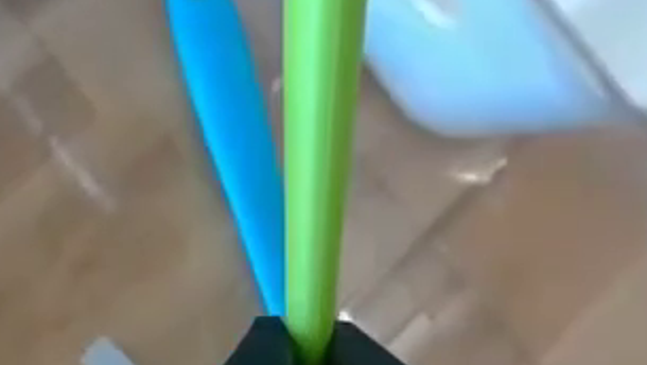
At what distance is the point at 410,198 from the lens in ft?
0.640

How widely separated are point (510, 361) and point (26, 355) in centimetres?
13.2

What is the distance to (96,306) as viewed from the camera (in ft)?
0.552

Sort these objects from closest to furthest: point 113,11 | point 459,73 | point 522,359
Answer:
point 459,73
point 113,11
point 522,359

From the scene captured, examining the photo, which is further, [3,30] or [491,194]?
[491,194]

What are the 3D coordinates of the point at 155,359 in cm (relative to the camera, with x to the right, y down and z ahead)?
(-4.3, 4.6, 17.1)

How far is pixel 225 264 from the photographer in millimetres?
178

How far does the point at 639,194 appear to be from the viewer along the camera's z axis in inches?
8.47

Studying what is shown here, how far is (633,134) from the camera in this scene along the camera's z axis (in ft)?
0.710

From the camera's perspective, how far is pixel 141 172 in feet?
0.572

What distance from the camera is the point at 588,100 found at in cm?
12.5

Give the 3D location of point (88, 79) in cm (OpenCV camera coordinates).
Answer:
(-6.1, -2.6, 17.3)

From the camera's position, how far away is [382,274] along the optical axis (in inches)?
7.51

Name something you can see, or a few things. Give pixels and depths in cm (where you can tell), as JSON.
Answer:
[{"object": "blue utensil", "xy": [228, 138], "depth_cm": 17.1}, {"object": "green utensil handle", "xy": [325, 75]}]

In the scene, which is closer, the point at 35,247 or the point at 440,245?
the point at 35,247

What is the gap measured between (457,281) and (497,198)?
0.087 feet

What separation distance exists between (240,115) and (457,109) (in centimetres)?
5.3

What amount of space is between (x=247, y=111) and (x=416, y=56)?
4.3 cm
